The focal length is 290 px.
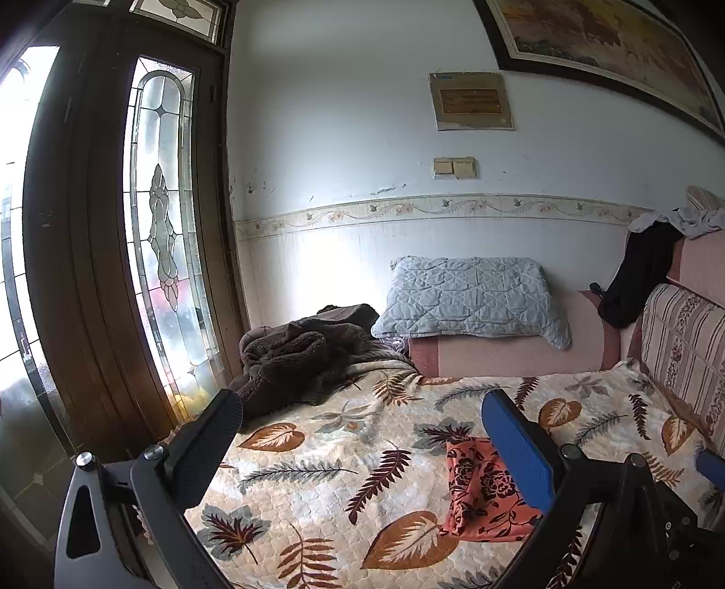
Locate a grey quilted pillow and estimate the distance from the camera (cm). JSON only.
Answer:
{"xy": [473, 300], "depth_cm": 82.5}

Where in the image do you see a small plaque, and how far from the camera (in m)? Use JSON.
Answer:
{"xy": [470, 101], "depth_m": 0.930}

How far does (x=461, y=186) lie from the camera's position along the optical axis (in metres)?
1.040

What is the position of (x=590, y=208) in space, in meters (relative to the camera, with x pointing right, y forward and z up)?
(0.969, 0.877, 0.384)

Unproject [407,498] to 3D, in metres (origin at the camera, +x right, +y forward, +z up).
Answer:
(0.085, 0.422, -0.377)

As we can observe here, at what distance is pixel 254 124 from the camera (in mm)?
1195

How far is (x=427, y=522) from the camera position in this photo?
1.181ft

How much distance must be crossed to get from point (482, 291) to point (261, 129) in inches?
50.01

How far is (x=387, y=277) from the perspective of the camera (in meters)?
1.217

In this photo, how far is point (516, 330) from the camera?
777 millimetres

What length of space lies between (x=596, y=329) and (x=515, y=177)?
2.180 feet

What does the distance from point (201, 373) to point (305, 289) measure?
0.636 meters

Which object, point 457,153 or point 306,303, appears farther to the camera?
point 306,303

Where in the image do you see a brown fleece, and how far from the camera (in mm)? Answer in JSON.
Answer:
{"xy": [296, 356], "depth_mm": 776}

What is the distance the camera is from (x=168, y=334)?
924mm

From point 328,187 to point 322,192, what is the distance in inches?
1.37

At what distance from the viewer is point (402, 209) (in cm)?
113.1

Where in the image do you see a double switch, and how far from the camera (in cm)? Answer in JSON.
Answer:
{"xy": [453, 168], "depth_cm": 103.1}

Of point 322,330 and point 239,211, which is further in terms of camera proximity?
point 239,211

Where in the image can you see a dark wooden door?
(97, 250)

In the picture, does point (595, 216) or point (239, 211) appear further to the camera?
point (239, 211)

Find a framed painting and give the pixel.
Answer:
(602, 43)

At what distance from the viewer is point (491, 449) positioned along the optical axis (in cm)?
46.3
